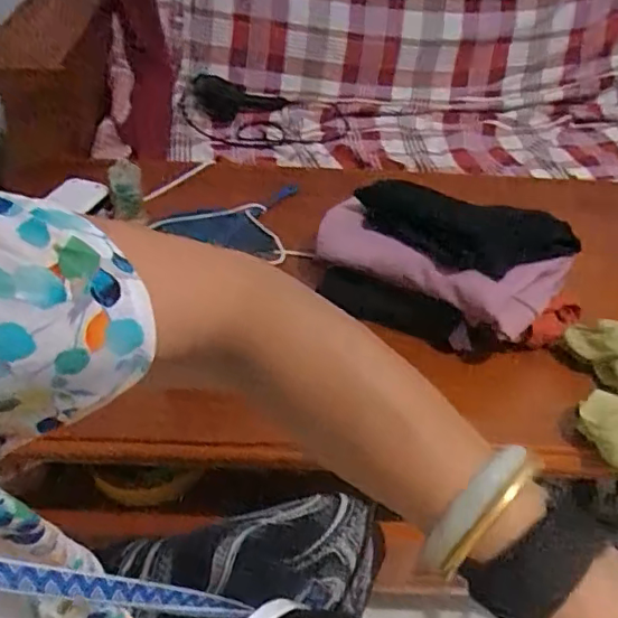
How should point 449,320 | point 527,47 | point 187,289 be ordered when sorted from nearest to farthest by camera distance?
point 187,289 < point 449,320 < point 527,47

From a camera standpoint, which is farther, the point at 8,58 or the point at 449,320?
the point at 8,58

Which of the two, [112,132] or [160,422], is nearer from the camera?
[160,422]

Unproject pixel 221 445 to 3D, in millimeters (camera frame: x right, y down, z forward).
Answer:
(-98, 151, 696)

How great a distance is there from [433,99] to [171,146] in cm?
69.9

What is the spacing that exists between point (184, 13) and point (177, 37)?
0.177ft

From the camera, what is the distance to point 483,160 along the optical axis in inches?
53.98

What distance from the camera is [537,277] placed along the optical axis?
75.8cm

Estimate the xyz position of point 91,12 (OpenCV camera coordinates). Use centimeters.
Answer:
(-49.6, -67.4, 142.8)

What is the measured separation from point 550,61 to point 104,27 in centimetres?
112.3

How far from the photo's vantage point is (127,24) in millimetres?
1378

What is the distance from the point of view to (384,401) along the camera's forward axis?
0.906ft

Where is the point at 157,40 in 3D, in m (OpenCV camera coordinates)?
(-0.338, -0.597, 1.397)

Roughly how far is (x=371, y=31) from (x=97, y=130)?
0.707 metres

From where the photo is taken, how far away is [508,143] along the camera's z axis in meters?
1.481

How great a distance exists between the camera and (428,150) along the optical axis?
1.380 m

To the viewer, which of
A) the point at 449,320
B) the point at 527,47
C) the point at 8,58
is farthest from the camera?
the point at 527,47

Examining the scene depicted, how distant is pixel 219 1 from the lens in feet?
4.740

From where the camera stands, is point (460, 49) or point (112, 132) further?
point (460, 49)

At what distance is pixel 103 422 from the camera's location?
677 mm

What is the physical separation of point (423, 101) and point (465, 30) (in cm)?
23.2

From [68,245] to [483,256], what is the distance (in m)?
0.638

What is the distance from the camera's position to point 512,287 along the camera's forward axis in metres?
0.742
